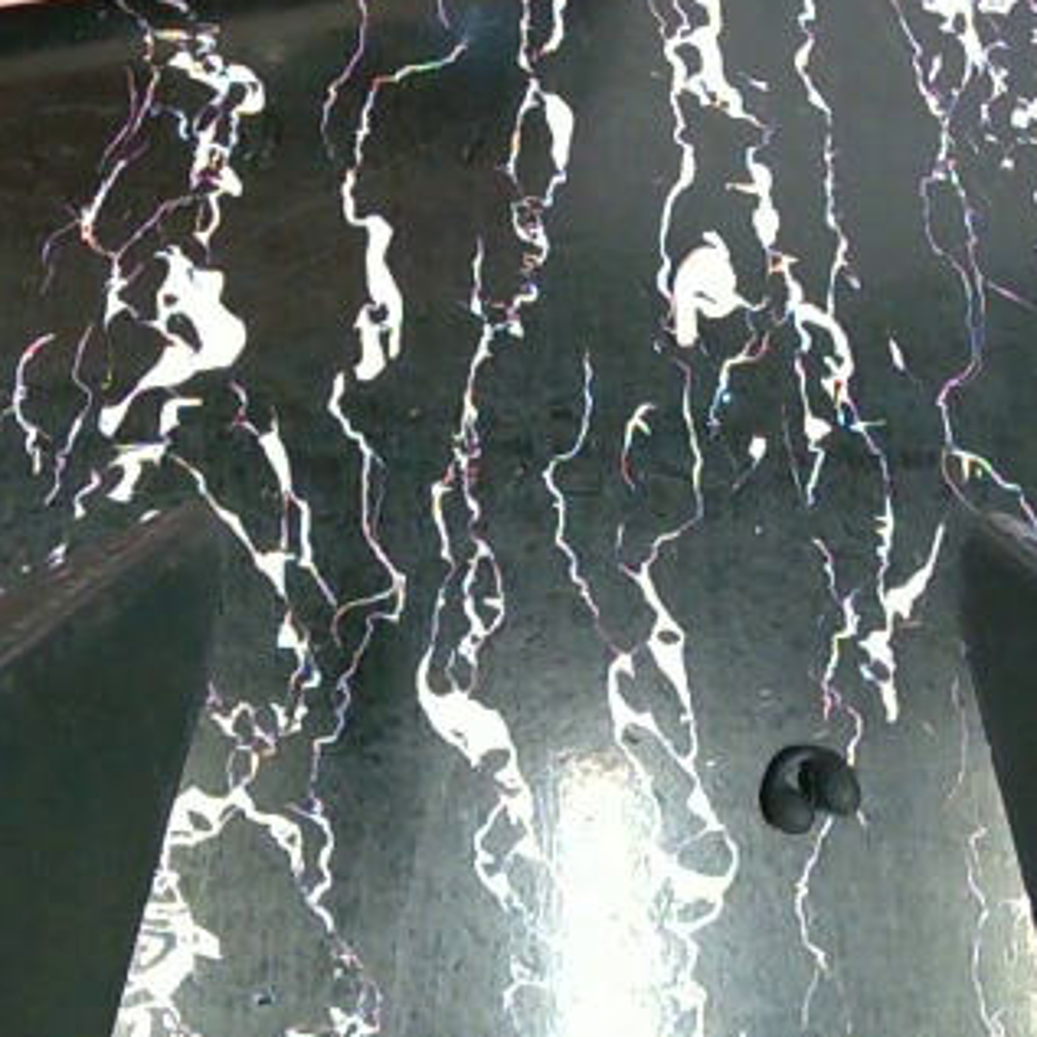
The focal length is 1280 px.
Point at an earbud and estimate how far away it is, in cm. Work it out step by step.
Location: (806, 780)
Opposite edges: (760, 790), (858, 790)
Apparent size = 858 − 760 = 98 px
Physical size ≈ 2.9 cm
Depth = focal length × physical size ÷ apparent size = 1280 × 2.9 ÷ 98 = 37.9 cm
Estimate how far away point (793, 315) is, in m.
0.416
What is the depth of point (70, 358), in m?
0.364
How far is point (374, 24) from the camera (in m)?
0.414
